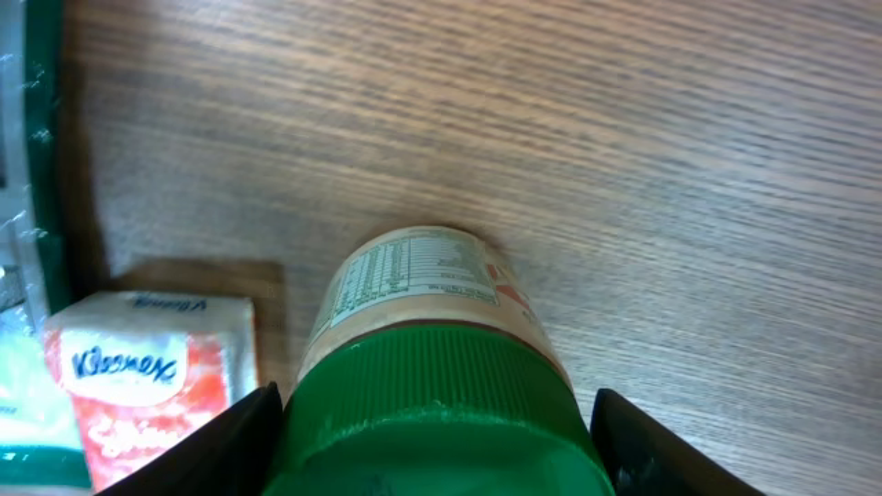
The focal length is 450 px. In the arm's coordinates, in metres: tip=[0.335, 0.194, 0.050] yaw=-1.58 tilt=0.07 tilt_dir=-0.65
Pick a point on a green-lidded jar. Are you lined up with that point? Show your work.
Green-lidded jar: pixel (433, 408)
Going straight down, the gripper lands at: (429, 283)
Error right in the image: about -0.001 m
Error up in the image: about 0.021 m (as if seen from straight overhead; perspective puts the point's pixel below the landing spot)
Image right, in the arm's axes = (cos(yaw), sin(yaw)) = (cos(-1.58), sin(-1.58)) = (-0.009, -1.000)
Image up, in the arm's axes = (-sin(yaw), cos(yaw)) = (1.000, -0.009)
Move = error right * image right + error up * image up = -0.001 * (-0.009, -1.000) + 0.021 * (1.000, -0.009) = (0.021, 0.001) m
Goal = tip + move = (0.335, 0.194) + (0.021, 0.001) = (0.356, 0.195) m
Distance to move = sqrt(0.021^2 + 0.001^2) = 0.021 m
Lined up (within 0.02 m)? 0.021 >= 0.02, so no
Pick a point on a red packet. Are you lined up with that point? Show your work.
Red packet: pixel (152, 364)
Going straight down, the gripper lands at: (429, 283)
Error right in the image: about -0.082 m
Error up in the image: about -0.012 m
Image right, in the arm's axes = (cos(yaw), sin(yaw)) = (cos(-1.58), sin(-1.58)) = (-0.009, -1.000)
Image up, in the arm's axes = (-sin(yaw), cos(yaw)) = (1.000, -0.009)
Move = error right * image right + error up * image up = -0.082 * (-0.009, -1.000) + (-0.012) * (1.000, -0.009) = (-0.011, 0.082) m
Goal = tip + move = (0.335, 0.194) + (-0.011, 0.082) = (0.324, 0.276) m
Distance to move = sqrt((-0.011)^2 + 0.082^2) = 0.083 m
Lined up (within 0.02 m)? 0.083 >= 0.02, so no
